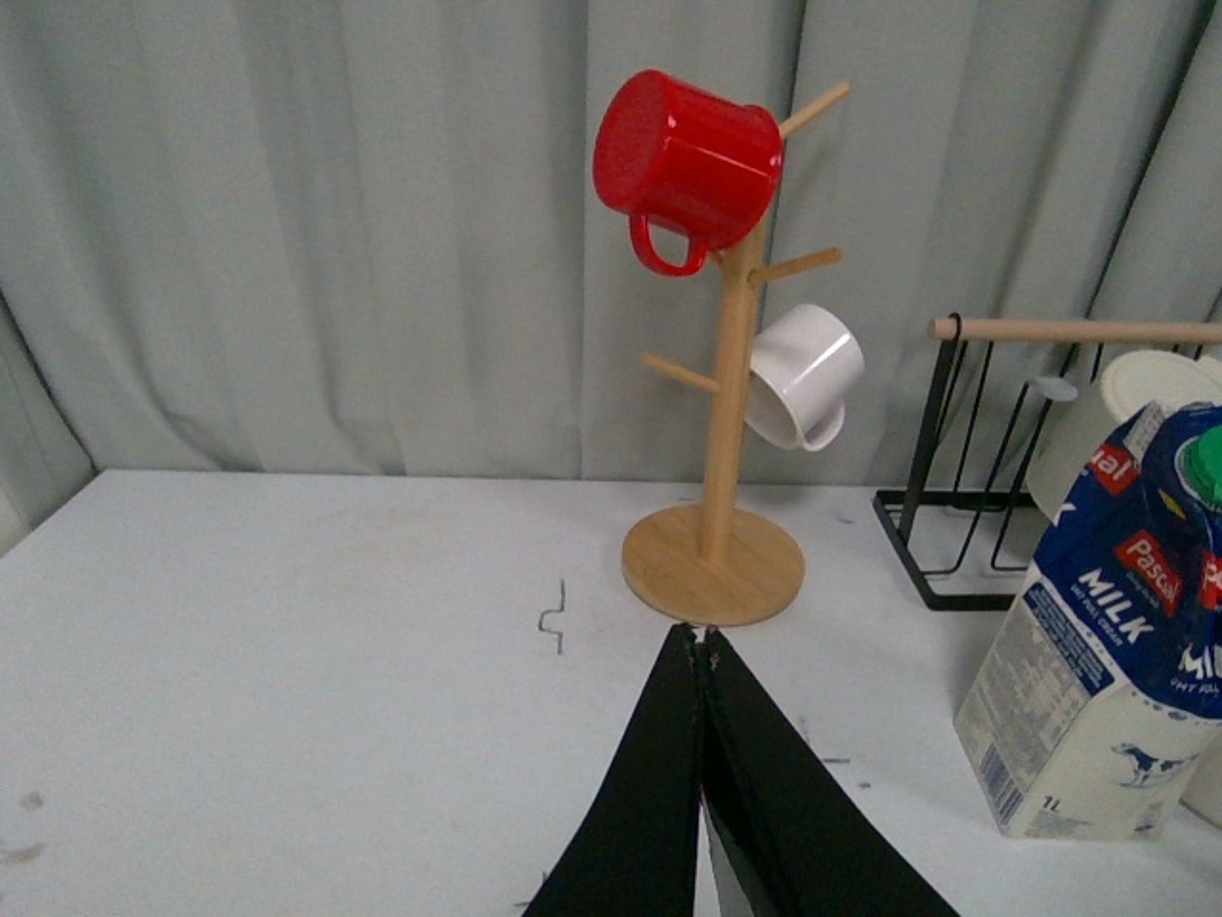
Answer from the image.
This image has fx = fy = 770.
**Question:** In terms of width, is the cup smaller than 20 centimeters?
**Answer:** yep

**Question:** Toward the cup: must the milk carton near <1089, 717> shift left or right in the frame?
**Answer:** left

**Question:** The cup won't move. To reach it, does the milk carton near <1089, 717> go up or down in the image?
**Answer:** up

